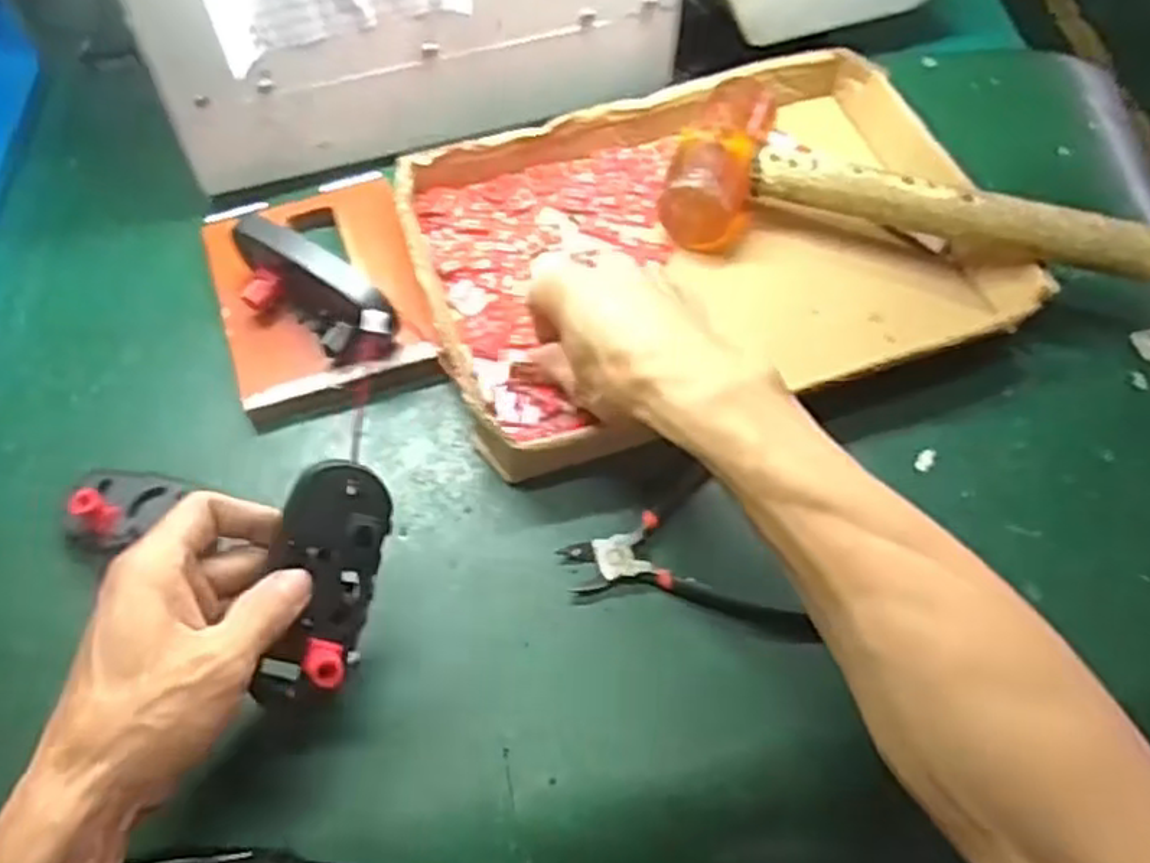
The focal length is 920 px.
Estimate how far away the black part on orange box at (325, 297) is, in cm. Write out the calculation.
Endpoints: (252, 213), (380, 356)
Real size ≈ 10.8 cm
Size in the image = √((380 − 252)² + (356 − 213)²) = 192 px
Distance from the camera = focal length × real size ÷ size in the image = 920 × 10.8 ÷ 192 = 51.8 cm
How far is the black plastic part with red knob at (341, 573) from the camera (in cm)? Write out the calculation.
Endpoints: (352, 461), (286, 704)
Real size ≈ 11.3 cm
Size in the image = √((352 − 286)² + (704 − 461)²) = 252 px
Distance from the camera = focal length × real size ÷ size in the image = 920 × 11.3 ÷ 252 = 41.3 cm
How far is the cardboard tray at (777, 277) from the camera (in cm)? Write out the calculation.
Endpoints: (435, 340), (966, 172)
Real size ≈ 33.2 cm
Size in the image = √((966 − 435)² + (340 − 172)²) = 557 px
Distance from the camera = focal length × real size ÷ size in the image = 920 × 33.2 ÷ 557 = 54.8 cm
